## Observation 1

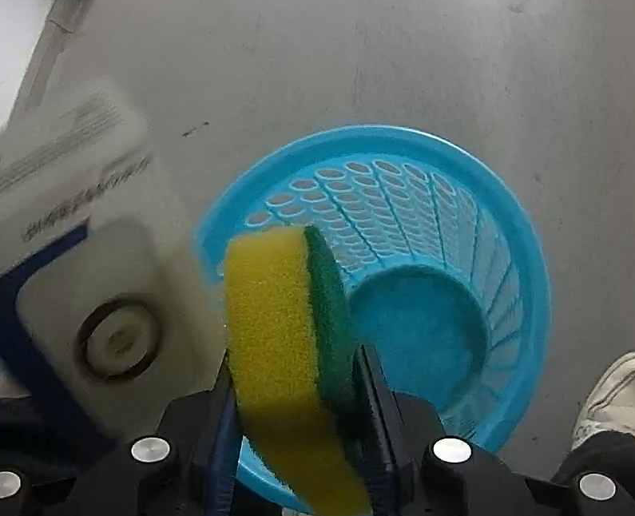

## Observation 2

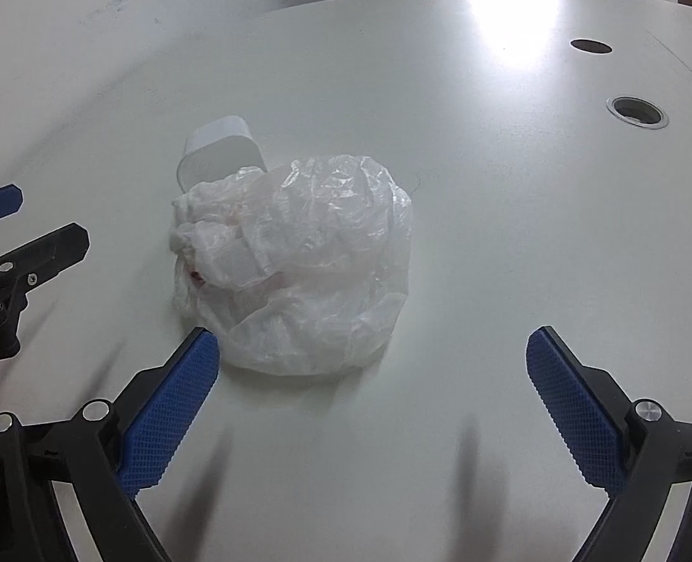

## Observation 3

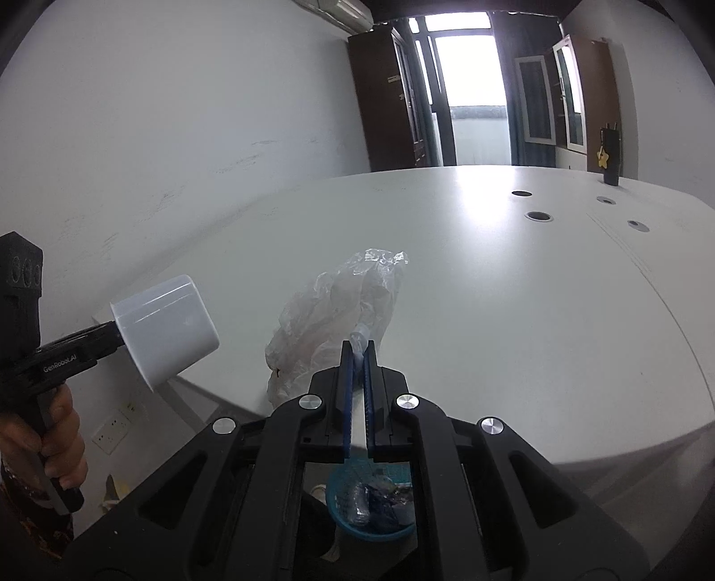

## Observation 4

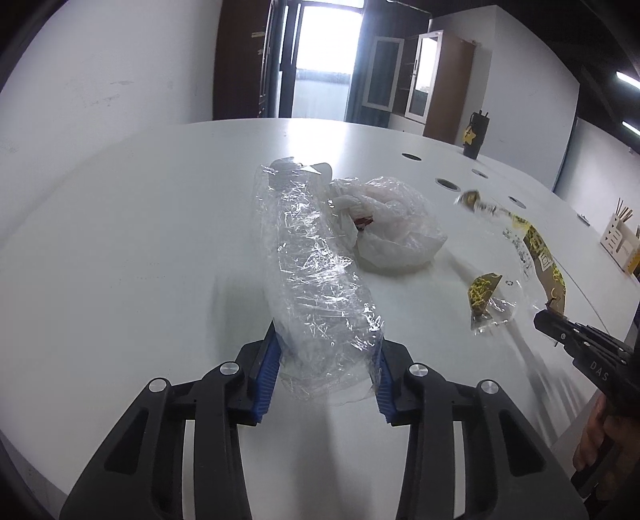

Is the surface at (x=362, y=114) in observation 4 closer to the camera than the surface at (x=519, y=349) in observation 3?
No.
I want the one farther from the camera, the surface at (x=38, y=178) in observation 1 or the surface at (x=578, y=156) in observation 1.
The surface at (x=578, y=156) in observation 1.
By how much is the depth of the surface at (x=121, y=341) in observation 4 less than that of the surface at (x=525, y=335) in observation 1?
13.1 cm.
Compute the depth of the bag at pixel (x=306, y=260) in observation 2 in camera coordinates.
16.6 cm.
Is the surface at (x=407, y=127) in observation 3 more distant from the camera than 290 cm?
No.
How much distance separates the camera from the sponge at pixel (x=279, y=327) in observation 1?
10.7 cm.
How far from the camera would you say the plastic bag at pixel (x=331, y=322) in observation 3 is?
13.6 cm.
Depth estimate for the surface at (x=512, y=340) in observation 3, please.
23.4 cm.
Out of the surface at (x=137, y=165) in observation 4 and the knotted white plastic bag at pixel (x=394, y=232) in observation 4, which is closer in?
The knotted white plastic bag at pixel (x=394, y=232) in observation 4.
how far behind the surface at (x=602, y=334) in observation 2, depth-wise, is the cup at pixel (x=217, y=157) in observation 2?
8.3 cm.
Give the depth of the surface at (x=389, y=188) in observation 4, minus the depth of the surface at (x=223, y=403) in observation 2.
6.0 cm.
